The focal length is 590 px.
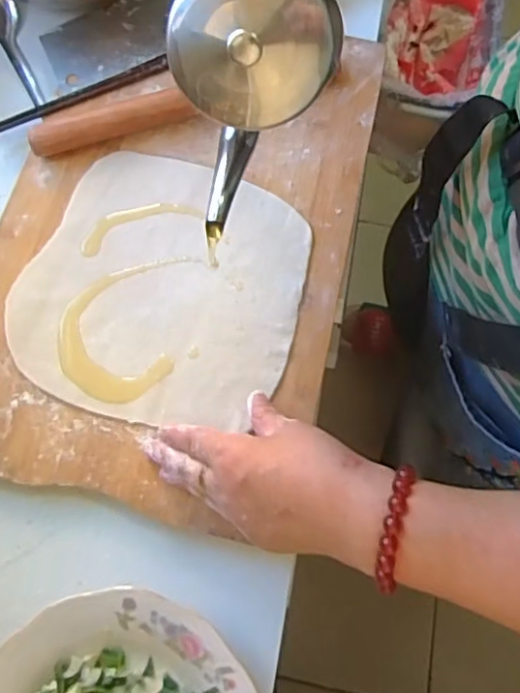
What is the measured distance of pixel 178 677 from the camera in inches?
18.01

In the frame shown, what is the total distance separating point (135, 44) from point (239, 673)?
0.516m

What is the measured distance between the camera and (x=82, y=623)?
45.1cm

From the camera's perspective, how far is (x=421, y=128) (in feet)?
1.997

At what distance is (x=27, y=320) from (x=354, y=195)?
291mm

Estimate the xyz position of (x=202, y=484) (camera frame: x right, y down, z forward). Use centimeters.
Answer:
(-3.6, 7.8, 41.7)

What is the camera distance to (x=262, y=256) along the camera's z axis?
1.606 feet

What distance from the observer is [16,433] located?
18.62 inches

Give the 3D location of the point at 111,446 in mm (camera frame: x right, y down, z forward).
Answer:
(-110, 62, 471)

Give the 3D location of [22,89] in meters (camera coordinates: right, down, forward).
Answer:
(-0.231, -0.258, 0.532)

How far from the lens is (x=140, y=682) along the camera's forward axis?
17.99 inches

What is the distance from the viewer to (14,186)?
0.510m

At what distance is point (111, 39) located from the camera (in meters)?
0.525

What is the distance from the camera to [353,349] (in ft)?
4.244
